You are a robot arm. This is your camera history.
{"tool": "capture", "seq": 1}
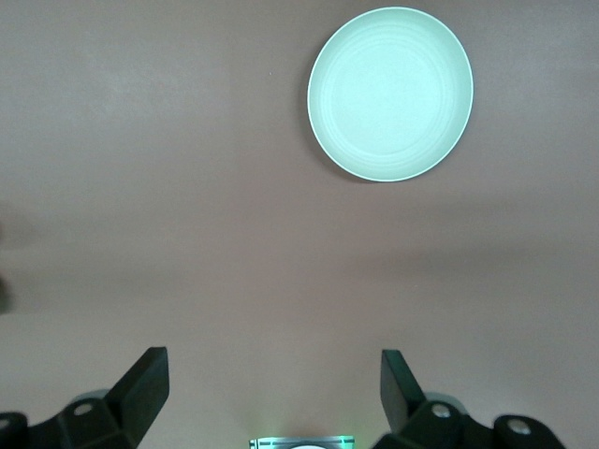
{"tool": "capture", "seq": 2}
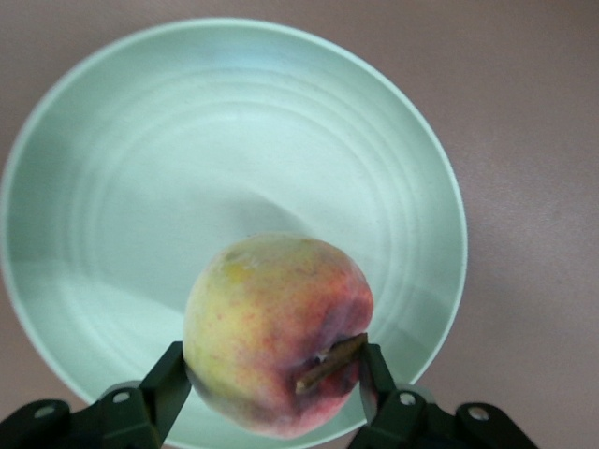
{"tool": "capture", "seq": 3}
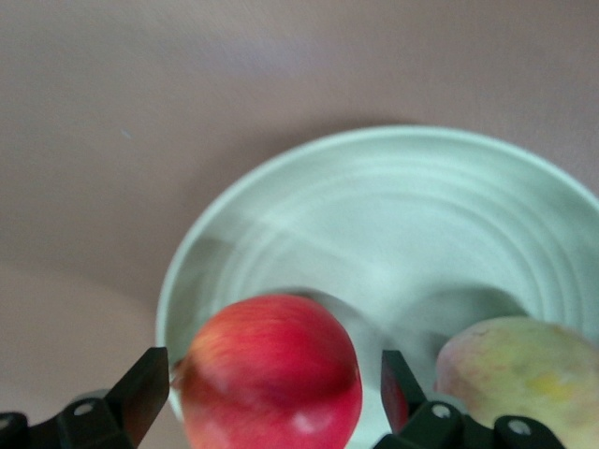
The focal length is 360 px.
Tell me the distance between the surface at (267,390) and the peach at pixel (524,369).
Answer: 10.1 cm
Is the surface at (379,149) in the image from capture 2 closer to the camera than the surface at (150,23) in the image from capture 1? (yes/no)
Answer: Yes
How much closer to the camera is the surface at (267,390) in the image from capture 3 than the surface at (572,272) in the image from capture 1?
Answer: 45.0 cm
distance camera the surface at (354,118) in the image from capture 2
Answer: 17.8 cm
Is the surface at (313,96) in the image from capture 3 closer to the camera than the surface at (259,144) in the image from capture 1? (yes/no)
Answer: Yes
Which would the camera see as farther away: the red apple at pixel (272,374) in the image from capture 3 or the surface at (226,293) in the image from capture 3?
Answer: The surface at (226,293) in the image from capture 3
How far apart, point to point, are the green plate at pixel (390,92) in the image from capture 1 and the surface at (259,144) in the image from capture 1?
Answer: 20.1 cm
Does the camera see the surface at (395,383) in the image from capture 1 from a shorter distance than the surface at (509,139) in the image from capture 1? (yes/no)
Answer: Yes
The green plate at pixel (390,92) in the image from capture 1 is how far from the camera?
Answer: 51.0 cm
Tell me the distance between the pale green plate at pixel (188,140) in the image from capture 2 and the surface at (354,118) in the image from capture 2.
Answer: 8.4 cm
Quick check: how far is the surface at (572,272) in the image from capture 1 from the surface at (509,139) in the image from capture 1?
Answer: 25.1 cm
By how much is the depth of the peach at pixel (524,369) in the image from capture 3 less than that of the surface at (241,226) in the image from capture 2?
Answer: 5.4 cm
